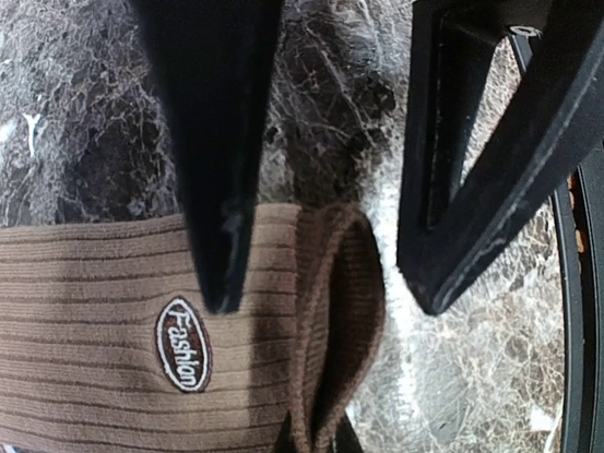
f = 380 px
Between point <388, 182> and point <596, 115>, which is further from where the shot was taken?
point <388, 182>
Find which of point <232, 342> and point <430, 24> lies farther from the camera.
point <232, 342>
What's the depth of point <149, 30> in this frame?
approximately 0.029 m
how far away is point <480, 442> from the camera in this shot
approximately 0.100 m
